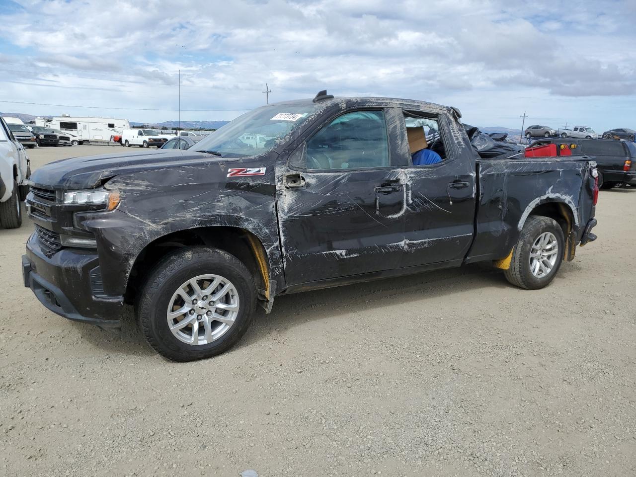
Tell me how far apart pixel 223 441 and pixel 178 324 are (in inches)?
38.9

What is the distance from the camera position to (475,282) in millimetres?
5750

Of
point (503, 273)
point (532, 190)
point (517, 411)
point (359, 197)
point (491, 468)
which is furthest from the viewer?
point (503, 273)

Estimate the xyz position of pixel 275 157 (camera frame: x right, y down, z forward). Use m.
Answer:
(-0.31, -0.58, 3.82)

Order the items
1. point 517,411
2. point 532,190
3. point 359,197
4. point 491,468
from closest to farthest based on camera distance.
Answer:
point 491,468 → point 517,411 → point 359,197 → point 532,190

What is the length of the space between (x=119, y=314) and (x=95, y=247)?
1.53ft

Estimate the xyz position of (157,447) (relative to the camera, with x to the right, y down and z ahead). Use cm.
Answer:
(-83, 109, 275)

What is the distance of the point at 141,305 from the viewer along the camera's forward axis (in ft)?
11.3

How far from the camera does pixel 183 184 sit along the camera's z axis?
349cm

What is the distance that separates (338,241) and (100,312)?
175 cm

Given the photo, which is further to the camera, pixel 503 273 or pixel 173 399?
pixel 503 273

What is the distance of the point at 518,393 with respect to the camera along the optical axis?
133 inches

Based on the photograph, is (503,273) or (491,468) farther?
(503,273)

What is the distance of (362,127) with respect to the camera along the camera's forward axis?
4.27 meters

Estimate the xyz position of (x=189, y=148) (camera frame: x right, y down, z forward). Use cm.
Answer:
(-113, -79, 468)

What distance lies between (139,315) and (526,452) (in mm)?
2433

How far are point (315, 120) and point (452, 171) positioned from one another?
134 cm

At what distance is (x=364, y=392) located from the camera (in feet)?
11.0

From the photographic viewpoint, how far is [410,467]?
8.69 feet

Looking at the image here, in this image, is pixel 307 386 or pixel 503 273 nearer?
pixel 307 386

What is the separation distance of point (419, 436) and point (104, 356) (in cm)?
225

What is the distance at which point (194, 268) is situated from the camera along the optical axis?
351 cm

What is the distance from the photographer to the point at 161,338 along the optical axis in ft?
11.5
